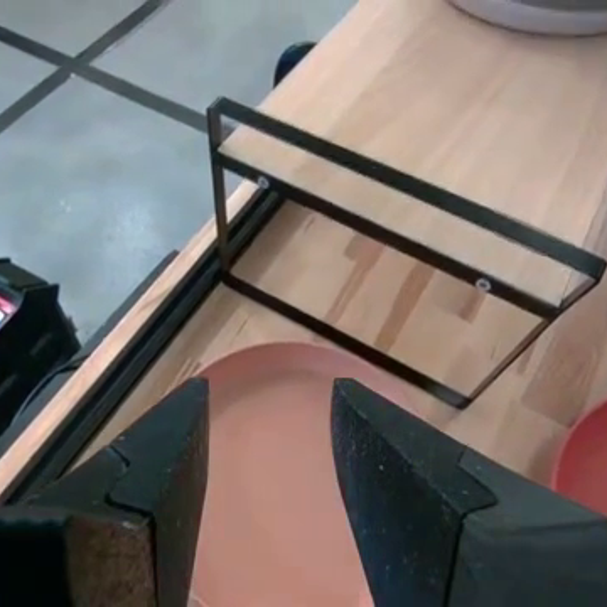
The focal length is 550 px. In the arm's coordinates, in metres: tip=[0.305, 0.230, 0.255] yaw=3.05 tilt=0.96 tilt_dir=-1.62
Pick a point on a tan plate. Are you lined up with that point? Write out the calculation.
Tan plate: at (279, 557)
Where the gripper would land if lowered straight down: (269, 591)
Offset right in the picture ≈ 0.006 m
Offset up in the picture ≈ 0.019 m
Picture right, in the arm's axes = (cos(yaw), sin(yaw)) = (cos(3.05), sin(3.05)) = (-0.996, 0.091)
Picture up, in the arm's axes = (-sin(yaw), cos(yaw)) = (-0.091, -0.996)
Move = offset right · picture right + offset up · picture up = 0.006 · (-0.996, 0.091) + 0.019 · (-0.091, -0.996) = (-0.008, -0.018) m
Target = tip + move = (0.305, 0.230) + (-0.008, -0.018) = (0.297, 0.212) m
Length of the move = √((-0.008)² + (-0.018)²) = 0.01970 m
Lined up (within 0.02 m)? 0.01970 < 0.02, so yes
